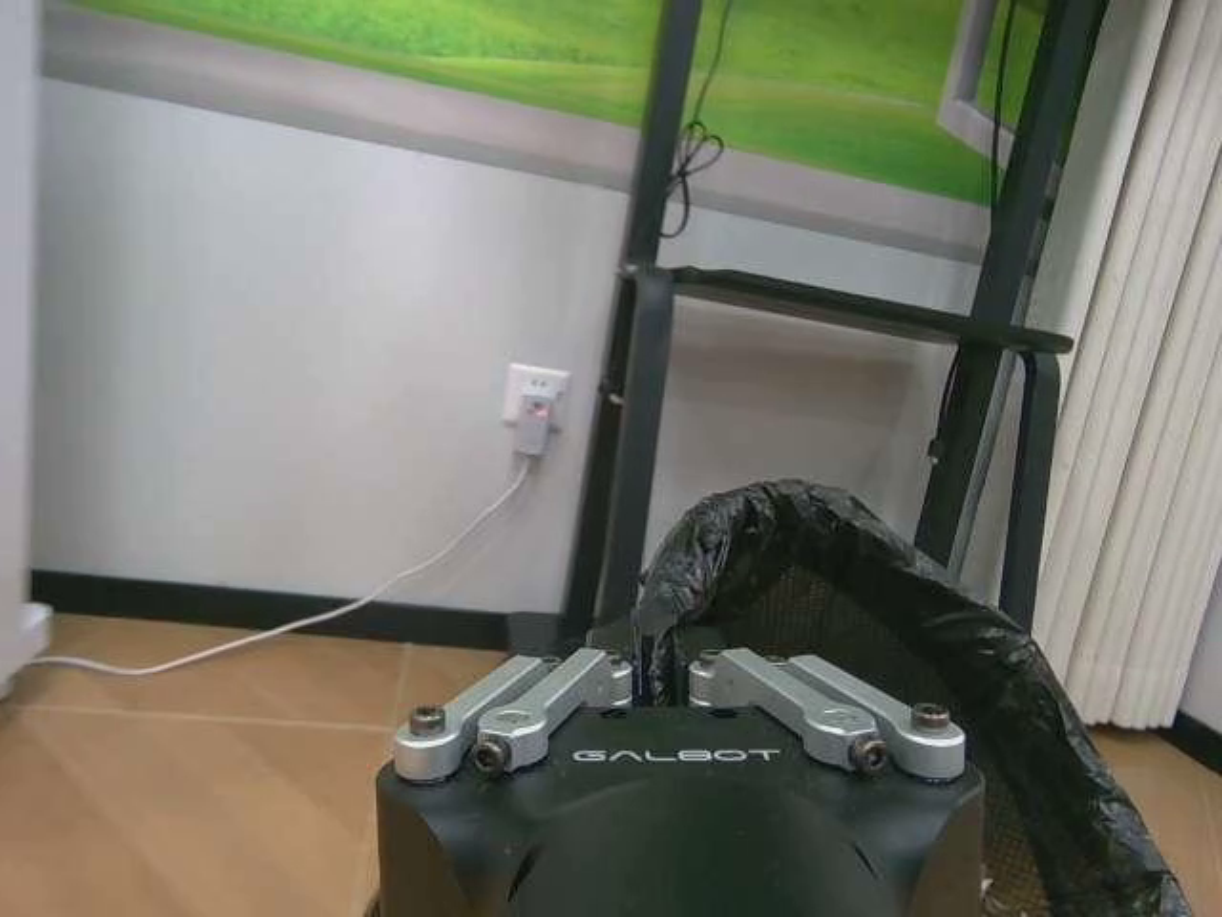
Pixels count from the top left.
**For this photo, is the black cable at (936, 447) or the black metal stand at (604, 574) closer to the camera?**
The black metal stand

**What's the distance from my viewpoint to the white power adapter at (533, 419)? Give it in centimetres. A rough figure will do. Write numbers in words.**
One hundred five centimetres

